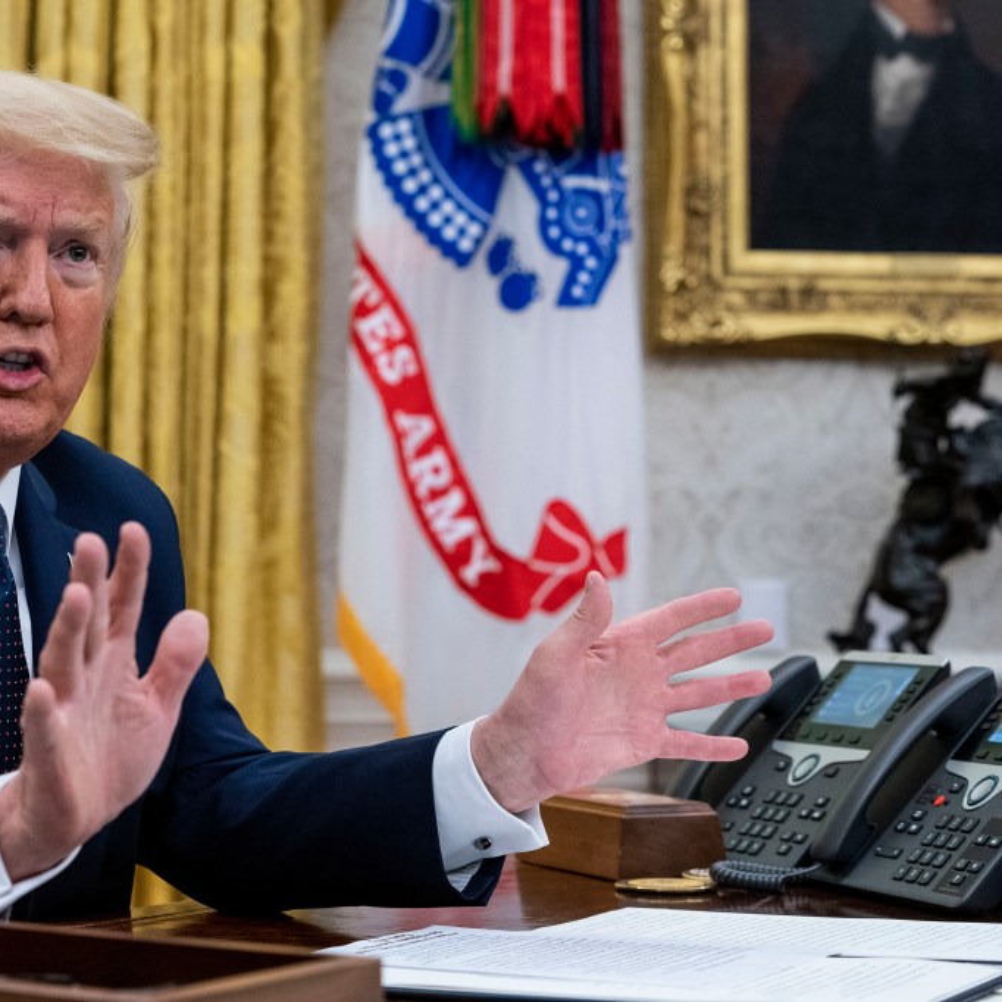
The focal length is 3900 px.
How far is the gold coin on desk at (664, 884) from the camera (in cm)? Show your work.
Opposite edges: (615, 885), (714, 885)
Real size ~ 6.5 cm
Size in pixels = 714 - 615 = 99 px
Depth = focal length * real size / size in pixels = 3900 * 6.5 / 99 = 256.1 cm
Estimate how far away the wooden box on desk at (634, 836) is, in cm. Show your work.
Opposite edges: (543, 823), (724, 847)
Real size ~ 12.3 cm
Size in pixels = sqrt((724 - 543)**2 + (847 - 823)**2) = 183 px
Depth = focal length * real size / size in pixels = 3900 * 12.3 / 183 = 262.1 cm
